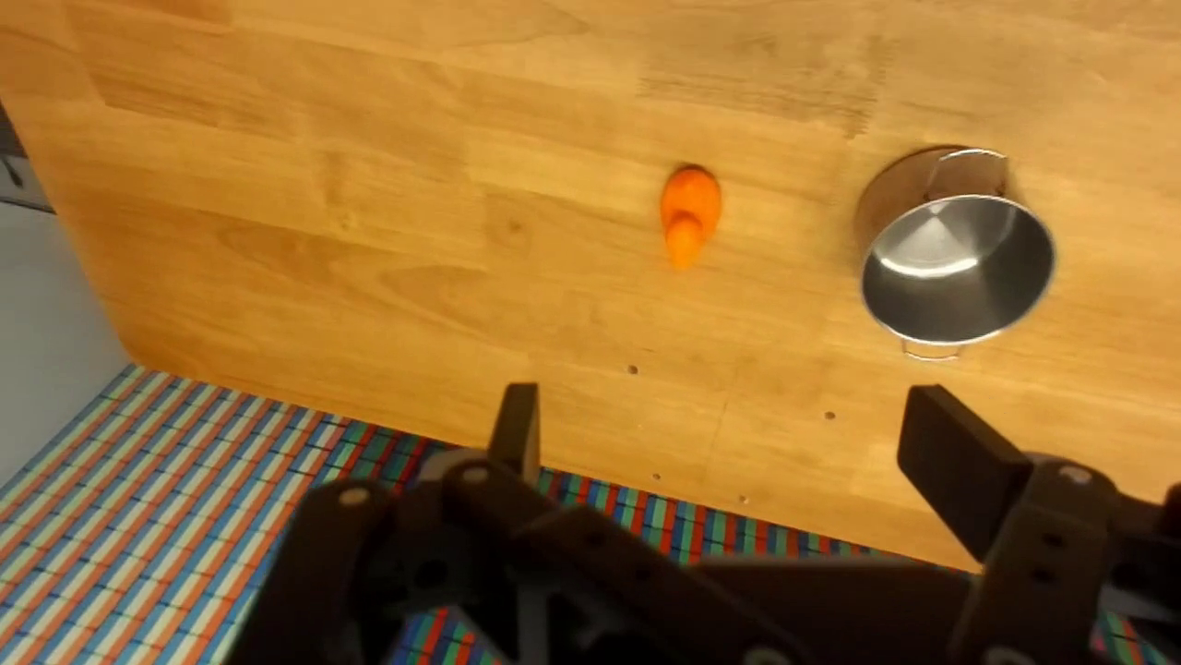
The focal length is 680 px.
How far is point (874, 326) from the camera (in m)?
0.48
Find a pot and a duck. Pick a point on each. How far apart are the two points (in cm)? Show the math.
Pot: pixel (960, 268), depth ≈ 42.4 cm
Duck: pixel (693, 202), depth ≈ 42.0 cm
Difference across the image ≈ 17.3 cm
Depth difference = 42.4 - 42.0 = 0.4 cm
Distance = √(difference across the image² + depth difference²) = √(17.3² + 0.4²) = 17.3 cm
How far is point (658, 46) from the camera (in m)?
0.39
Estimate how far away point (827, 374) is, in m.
0.51
